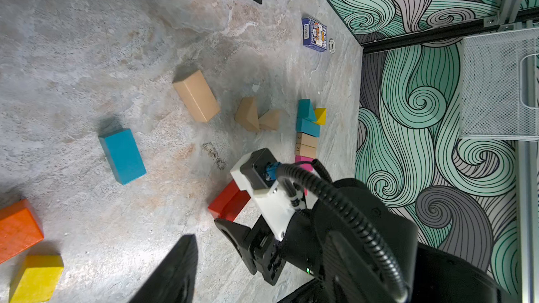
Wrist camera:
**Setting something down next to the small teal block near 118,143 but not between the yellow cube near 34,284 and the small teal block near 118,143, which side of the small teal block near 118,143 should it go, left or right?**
right

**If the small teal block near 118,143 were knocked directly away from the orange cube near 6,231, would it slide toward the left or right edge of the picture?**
right

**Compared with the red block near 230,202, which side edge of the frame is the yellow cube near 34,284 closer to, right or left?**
left

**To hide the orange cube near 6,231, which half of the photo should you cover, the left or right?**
left

